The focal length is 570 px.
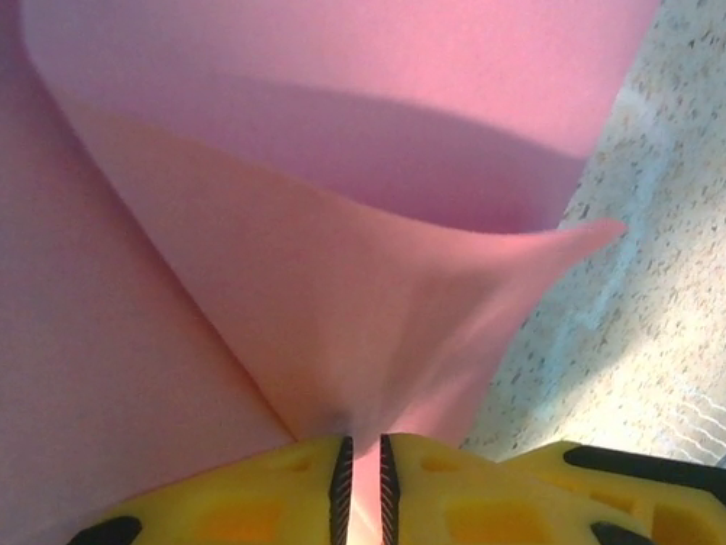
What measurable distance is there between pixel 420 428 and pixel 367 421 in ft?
0.06

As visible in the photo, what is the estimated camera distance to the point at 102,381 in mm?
60

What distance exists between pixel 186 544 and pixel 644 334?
0.16 meters

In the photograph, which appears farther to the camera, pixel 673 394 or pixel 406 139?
pixel 673 394

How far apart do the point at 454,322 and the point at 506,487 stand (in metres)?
0.03

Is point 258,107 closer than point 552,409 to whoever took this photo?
Yes

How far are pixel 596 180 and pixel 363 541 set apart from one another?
87 mm

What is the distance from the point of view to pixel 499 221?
3.75 inches

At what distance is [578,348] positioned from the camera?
0.477 ft

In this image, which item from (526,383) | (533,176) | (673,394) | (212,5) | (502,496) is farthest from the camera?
(673,394)

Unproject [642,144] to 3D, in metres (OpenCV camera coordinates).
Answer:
(0.059, -0.027, 0.118)

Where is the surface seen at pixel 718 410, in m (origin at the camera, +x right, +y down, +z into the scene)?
(0.208, 0.081, 0.334)

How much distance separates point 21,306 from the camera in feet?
0.17

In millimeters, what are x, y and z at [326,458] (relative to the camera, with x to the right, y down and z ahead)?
(-5, 26, 79)

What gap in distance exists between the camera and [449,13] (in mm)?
68

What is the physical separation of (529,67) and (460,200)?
0.073ft

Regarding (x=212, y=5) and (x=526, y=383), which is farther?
(x=526, y=383)

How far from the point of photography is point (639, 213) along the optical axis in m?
0.13

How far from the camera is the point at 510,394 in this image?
0.426 ft

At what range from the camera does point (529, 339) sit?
123mm

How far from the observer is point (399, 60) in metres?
0.07

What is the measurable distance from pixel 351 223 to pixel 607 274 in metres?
0.09

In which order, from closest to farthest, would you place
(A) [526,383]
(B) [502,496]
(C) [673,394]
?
(B) [502,496] < (A) [526,383] < (C) [673,394]
